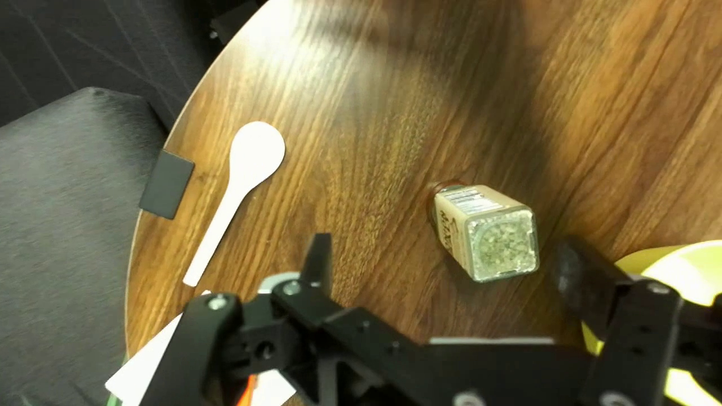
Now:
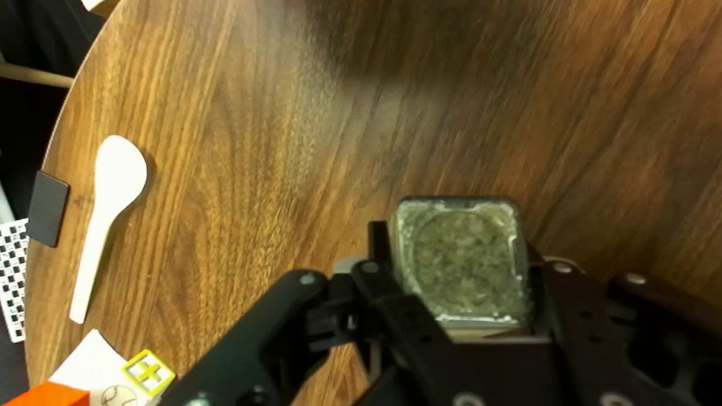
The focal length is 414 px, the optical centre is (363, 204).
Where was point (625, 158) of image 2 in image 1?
[620, 155]
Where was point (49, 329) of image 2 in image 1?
[156, 294]
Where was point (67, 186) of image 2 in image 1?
[192, 163]
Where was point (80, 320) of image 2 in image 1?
[193, 283]
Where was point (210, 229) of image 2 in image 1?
[329, 201]
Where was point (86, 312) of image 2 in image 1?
[200, 276]
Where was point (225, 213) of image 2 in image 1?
[344, 189]
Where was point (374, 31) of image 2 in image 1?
[478, 57]
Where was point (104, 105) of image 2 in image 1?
[239, 93]
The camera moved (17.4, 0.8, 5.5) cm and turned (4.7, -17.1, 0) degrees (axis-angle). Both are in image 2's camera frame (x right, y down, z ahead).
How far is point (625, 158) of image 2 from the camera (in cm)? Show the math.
Match in image 1: (620, 155)
Lens distortion: small
Corrected for the turn = (620, 155) rotated by (-4.7, 17.1, 0) degrees = (835, 180)
Shift in x = 835 - 625 = 210 px
Pixels from centre = 835 - 363 = 472 px
Depth = (focal length * move right - pixels from centre * move ahead) / shift = (414 * 17.4 - 472 * 5.5) / 210 = (7203.6 - 2596) / 210 = 4607.6 / 210 = 21.9 cm
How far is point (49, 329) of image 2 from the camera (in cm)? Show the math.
Match in image 1: (156, 294)
Lens distortion: small
Corrected for the turn = (156, 294) rotated by (-4.7, 17.1, 0) degrees = (291, 320)
Shift in x = 291 - 49 = 242 px
Pixels from centre = 291 - 363 = -72 px
Depth = (focal length * move right - pixels from centre * move ahead) / shift = (414 * 17.4 - (-72) * 5.5) / 242 = (7203.6 - (-396)) / 242 = 7599.6 / 242 = 31.4 cm
